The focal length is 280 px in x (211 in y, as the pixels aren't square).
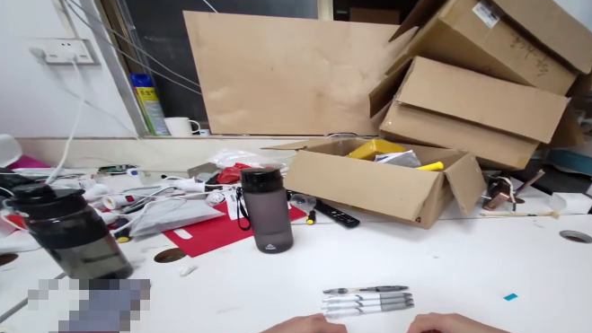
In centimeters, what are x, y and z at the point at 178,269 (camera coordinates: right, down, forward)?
(-21.2, 25.5, 54.9)

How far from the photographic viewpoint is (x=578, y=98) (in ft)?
2.768

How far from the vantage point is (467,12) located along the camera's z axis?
684 mm

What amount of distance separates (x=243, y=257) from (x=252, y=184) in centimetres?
21.0

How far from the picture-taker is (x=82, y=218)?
1.680 ft

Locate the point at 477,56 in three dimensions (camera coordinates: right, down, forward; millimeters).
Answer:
(474, -382, 722)

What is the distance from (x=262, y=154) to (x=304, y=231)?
1.818ft

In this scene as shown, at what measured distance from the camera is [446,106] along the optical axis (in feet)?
2.474

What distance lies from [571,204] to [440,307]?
61.1 cm

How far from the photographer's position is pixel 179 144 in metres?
1.292

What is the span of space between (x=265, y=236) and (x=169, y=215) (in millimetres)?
265

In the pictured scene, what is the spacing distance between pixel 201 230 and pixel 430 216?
544 mm

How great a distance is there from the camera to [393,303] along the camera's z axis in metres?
0.378

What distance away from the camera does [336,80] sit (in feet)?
3.814

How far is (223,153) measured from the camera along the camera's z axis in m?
1.110

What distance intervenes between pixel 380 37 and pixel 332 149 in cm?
60.0

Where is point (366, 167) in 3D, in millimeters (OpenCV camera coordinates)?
(168, 3, 659)

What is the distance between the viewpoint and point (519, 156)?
708 mm
